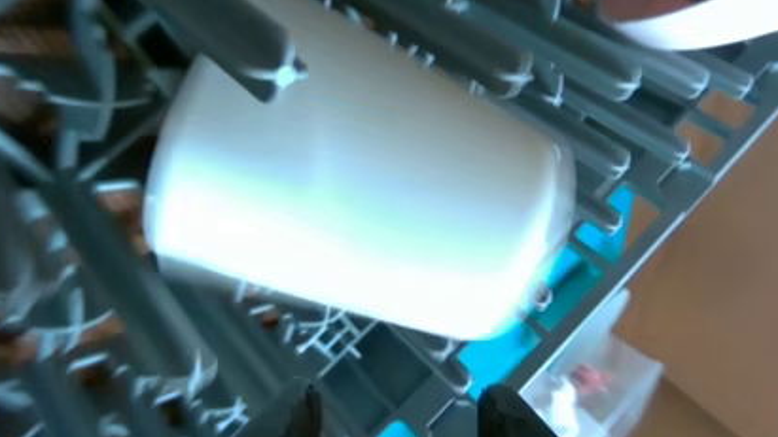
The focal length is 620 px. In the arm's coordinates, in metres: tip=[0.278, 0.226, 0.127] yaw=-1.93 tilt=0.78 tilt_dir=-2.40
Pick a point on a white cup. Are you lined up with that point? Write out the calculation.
White cup: pixel (360, 209)
Going straight down, the gripper lands at: (197, 187)
Error right in the picture ≈ 0.026 m
Error up in the picture ≈ -0.007 m
Picture right, in the arm's axes = (cos(yaw), sin(yaw)) = (cos(-1.93), sin(-1.93)) = (-0.352, -0.936)
Picture up, in the arm's axes = (-sin(yaw), cos(yaw)) = (0.936, -0.352)
Move = error right × picture right + error up × picture up = 0.026 × (-0.352, -0.936) + (-0.007) × (0.936, -0.352) = (-0.016, -0.022) m
Target = tip + move = (0.278, 0.226) + (-0.016, -0.022) = (0.262, 0.204) m
Length of the move = √((-0.016)² + (-0.022)²) = 0.027 m
Lined up (within 0.02 m)? 0.027 ≥ 0.02, so no
